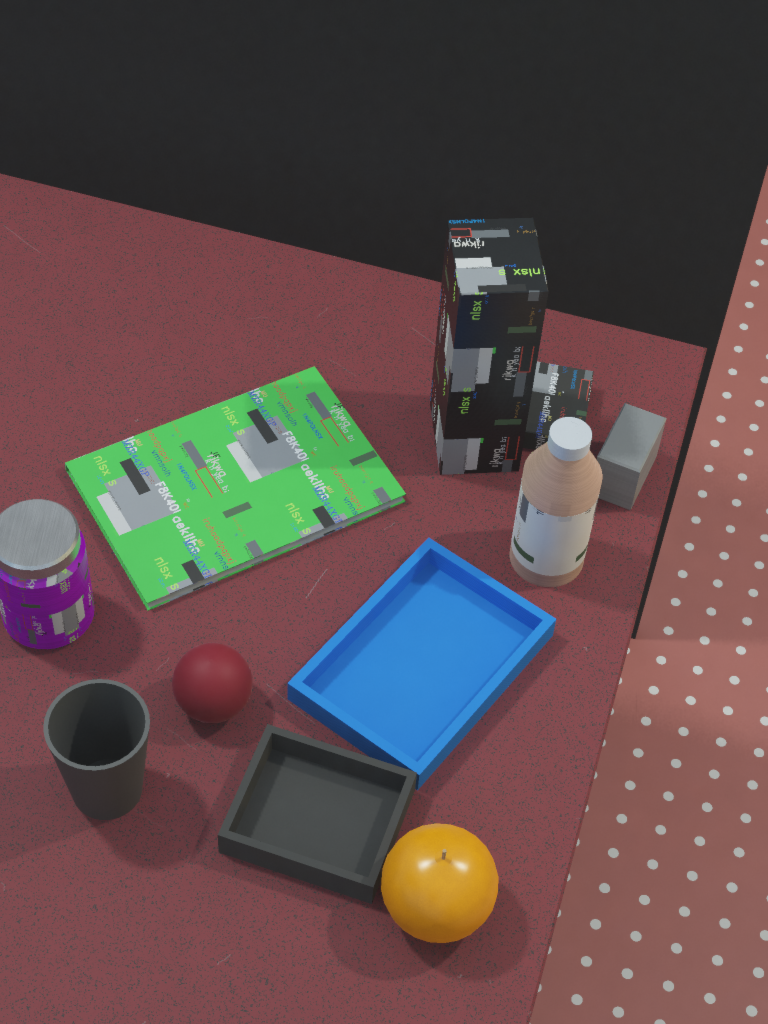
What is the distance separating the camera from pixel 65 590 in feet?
4.122

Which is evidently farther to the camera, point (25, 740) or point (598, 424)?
point (598, 424)

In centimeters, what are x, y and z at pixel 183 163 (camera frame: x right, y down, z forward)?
(-19.9, -34.6, 177.8)

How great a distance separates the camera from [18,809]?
4.031ft

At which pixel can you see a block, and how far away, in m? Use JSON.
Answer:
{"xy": [629, 454], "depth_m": 1.381}

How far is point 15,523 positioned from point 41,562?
0.130ft

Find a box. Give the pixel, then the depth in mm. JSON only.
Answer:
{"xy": [556, 400], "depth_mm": 1450}

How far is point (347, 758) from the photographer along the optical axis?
1.237 m

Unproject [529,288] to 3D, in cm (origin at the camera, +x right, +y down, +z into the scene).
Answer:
(10.3, -15.8, 126.9)

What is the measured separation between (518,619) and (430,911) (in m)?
0.276

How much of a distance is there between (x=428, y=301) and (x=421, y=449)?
0.166 meters

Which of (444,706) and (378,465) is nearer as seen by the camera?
(444,706)

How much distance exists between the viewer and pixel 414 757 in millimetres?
1264

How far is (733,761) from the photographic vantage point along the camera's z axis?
6.779 ft

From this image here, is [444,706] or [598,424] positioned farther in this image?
[598,424]

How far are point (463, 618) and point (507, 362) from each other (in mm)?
193

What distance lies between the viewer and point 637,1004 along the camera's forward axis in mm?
1882

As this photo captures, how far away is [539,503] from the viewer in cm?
129.0

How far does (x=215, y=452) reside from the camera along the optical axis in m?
1.416
